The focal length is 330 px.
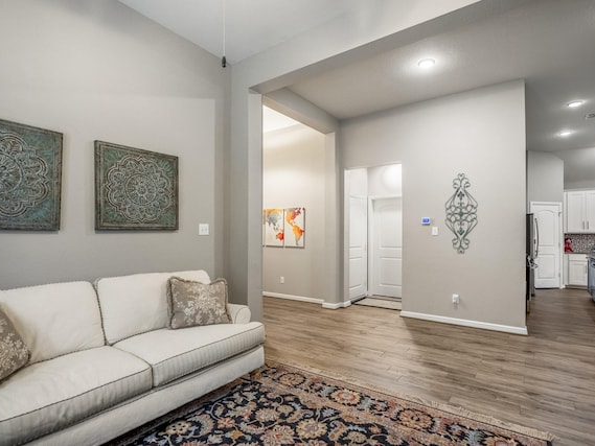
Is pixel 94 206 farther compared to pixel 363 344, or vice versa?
pixel 363 344

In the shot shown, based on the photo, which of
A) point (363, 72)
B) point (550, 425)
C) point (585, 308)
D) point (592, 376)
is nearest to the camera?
point (550, 425)

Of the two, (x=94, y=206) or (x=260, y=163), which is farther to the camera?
(x=260, y=163)

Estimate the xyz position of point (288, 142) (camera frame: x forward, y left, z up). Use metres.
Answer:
(6.22, 0.17, 1.50)

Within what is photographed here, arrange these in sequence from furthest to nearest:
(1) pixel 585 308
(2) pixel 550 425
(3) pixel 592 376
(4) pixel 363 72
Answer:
(1) pixel 585 308 → (4) pixel 363 72 → (3) pixel 592 376 → (2) pixel 550 425

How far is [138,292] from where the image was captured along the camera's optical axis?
2674 millimetres

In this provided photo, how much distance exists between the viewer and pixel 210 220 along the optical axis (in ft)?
12.1

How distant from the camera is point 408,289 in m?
4.76

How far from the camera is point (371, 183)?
6.38 metres

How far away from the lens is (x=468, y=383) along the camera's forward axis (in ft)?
8.74

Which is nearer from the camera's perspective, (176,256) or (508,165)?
(176,256)

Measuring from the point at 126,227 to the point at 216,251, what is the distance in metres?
1.03

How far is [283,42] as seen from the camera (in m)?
3.45

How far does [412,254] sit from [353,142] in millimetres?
2033

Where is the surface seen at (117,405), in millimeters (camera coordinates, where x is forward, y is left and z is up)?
(1906, 1001, -1022)

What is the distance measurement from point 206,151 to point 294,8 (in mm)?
1636

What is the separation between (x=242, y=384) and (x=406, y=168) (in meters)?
3.61

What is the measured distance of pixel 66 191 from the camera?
2.63 meters

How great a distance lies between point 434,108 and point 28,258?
15.5ft

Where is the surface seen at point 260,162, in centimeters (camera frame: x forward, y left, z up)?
(382, 41, 69)

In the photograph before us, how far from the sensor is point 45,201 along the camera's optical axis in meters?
2.49

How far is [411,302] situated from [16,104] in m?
4.71

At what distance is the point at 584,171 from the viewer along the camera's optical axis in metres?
7.26
